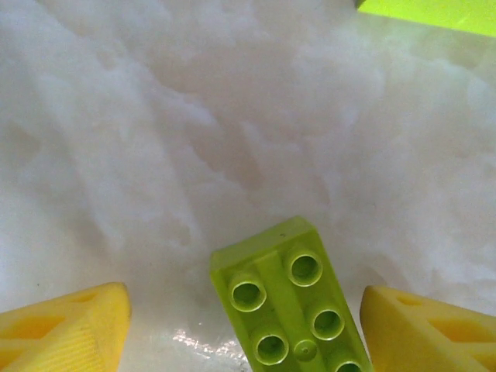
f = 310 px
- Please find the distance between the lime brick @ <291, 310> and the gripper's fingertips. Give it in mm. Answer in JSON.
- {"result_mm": 18}
